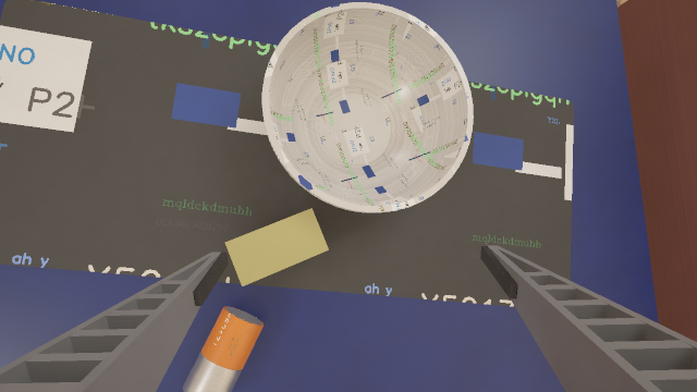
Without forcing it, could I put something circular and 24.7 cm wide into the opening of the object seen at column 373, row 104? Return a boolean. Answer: False
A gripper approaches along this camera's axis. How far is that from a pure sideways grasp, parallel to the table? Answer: 77 deg.
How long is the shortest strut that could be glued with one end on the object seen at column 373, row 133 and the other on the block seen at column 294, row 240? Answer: 0.9 cm.
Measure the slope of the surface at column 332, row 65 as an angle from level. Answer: 42 deg.
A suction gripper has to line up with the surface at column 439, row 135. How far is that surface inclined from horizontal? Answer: 58 deg.
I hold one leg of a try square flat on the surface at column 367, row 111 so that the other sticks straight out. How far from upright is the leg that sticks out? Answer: 0 deg.
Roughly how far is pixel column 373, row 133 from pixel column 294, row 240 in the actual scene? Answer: 12.3 cm.
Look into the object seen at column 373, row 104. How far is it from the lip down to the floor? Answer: 6.2 cm.
